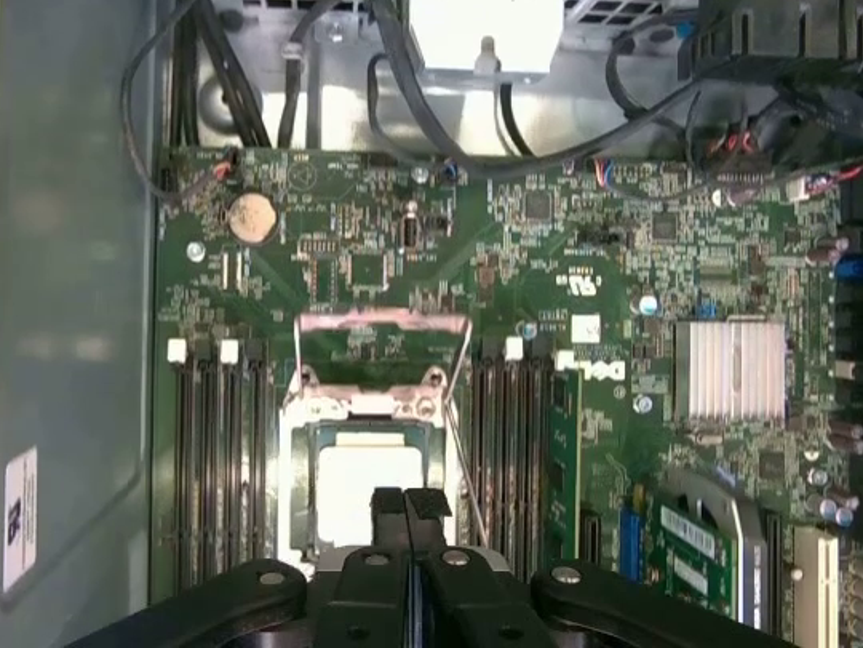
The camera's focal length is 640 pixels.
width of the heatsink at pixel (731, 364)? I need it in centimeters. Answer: 4.7 centimeters.
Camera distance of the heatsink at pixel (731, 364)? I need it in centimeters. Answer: 27.4 centimeters.
